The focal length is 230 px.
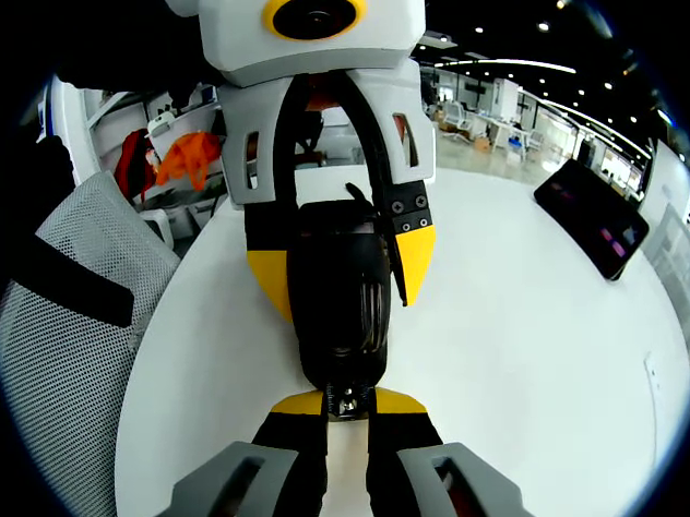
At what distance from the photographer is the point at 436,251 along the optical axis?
0.217 m

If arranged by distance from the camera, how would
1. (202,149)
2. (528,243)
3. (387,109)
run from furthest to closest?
(202,149) > (528,243) > (387,109)

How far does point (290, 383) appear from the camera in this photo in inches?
5.09

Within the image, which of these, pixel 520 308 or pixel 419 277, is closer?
pixel 419 277

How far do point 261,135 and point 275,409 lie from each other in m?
0.117

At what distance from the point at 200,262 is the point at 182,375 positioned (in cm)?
13.7

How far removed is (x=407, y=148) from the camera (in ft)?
0.346

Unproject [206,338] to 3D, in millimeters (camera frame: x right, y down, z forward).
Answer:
(-112, 62, 154)

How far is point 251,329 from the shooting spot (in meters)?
0.161

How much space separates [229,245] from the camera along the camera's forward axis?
9.69 inches

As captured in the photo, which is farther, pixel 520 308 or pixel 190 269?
pixel 190 269

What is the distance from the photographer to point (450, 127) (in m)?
3.562

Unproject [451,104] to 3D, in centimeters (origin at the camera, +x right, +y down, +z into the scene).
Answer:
(200.7, -303.1, 339.0)

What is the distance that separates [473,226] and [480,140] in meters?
4.160

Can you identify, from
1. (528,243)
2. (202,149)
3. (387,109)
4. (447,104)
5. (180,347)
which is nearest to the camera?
(387,109)

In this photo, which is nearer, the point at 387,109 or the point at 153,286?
the point at 387,109

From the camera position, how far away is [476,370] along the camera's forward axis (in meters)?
0.126

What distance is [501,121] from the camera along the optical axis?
3091 mm

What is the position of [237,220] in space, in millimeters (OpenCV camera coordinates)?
(-146, -53, 289)

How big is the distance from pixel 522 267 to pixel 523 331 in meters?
0.084

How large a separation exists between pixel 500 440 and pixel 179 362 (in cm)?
23.8

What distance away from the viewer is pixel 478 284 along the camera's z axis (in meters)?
0.182

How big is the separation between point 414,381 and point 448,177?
355 millimetres
